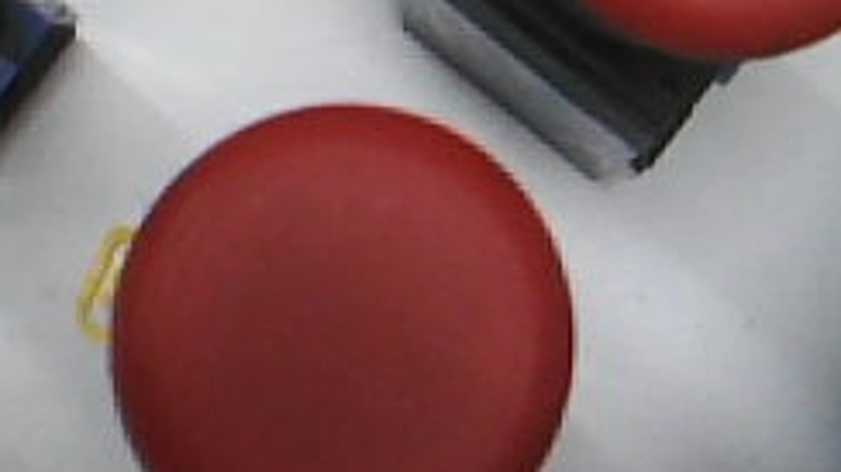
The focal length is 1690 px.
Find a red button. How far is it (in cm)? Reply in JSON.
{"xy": [342, 301], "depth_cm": 13.8}
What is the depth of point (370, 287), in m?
0.138
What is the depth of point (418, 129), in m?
0.142
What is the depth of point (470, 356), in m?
0.137
